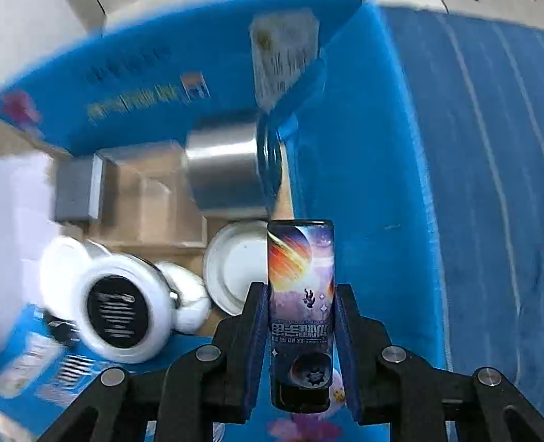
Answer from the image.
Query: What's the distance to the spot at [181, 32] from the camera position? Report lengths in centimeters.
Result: 14.7cm
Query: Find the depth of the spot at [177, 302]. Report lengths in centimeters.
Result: 19.6cm
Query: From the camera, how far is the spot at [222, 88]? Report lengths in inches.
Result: 7.2in
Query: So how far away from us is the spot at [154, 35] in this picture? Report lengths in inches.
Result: 5.8in
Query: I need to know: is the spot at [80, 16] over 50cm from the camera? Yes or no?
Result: yes
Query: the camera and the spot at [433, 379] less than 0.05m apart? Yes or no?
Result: no
